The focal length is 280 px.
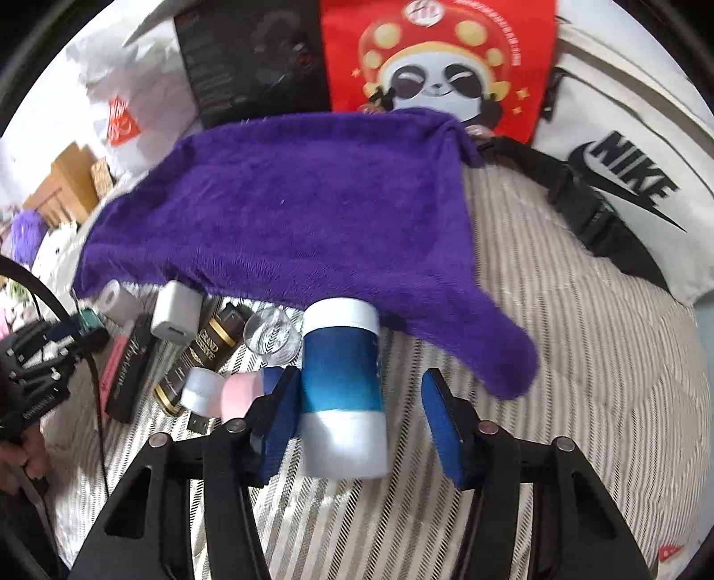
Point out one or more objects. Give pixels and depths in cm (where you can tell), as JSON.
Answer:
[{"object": "clear cap", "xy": [270, 335]}, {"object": "dark gold-trimmed bottle", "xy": [201, 353], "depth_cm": 13.4}, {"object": "blue-and-white bottle", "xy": [342, 384], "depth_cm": 9.9}, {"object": "white charger", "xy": [176, 312], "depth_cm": 13.2}]

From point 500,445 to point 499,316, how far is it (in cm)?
6.4

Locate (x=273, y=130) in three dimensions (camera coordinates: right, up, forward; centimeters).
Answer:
(-9.9, 19.2, 24.9)

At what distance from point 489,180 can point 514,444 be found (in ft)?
0.767

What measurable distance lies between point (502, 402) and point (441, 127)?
0.231m

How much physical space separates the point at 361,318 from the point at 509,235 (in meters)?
0.142

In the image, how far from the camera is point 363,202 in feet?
0.645

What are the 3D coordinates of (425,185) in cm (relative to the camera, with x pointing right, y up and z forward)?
(5.1, 9.6, 20.5)

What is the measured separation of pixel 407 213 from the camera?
18.8cm

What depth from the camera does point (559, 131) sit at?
18.3 cm

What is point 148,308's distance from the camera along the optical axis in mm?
165

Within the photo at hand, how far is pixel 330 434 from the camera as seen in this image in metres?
0.091

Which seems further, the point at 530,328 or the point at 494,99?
the point at 494,99

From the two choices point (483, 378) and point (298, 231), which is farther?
point (298, 231)

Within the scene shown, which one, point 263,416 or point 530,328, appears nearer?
point 263,416

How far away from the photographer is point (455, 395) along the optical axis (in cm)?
12.5

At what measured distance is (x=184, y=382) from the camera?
0.125 meters

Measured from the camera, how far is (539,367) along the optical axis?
0.418ft
